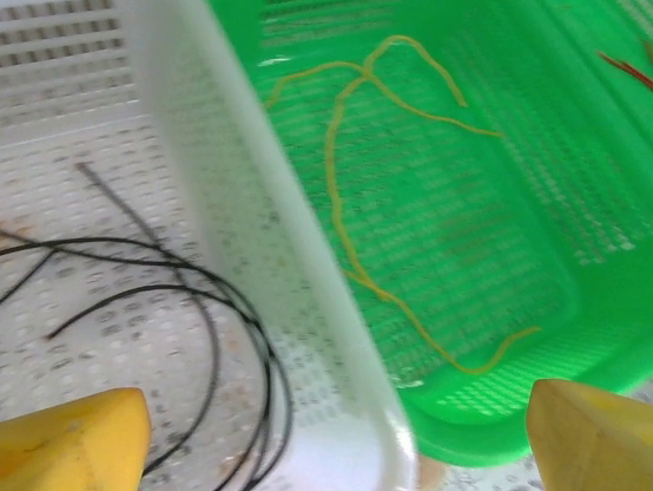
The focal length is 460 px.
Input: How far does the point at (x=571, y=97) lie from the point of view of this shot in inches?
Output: Roughly 13.8 inches
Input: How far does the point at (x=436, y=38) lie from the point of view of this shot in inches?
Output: Roughly 16.7 inches
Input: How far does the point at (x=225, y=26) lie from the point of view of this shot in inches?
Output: Roughly 13.0 inches
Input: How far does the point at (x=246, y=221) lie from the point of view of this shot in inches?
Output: Roughly 10.9 inches
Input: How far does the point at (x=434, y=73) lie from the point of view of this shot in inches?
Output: Roughly 16.9 inches
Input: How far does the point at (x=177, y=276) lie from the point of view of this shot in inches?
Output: Roughly 12.2 inches
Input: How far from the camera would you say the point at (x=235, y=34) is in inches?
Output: Roughly 13.7 inches
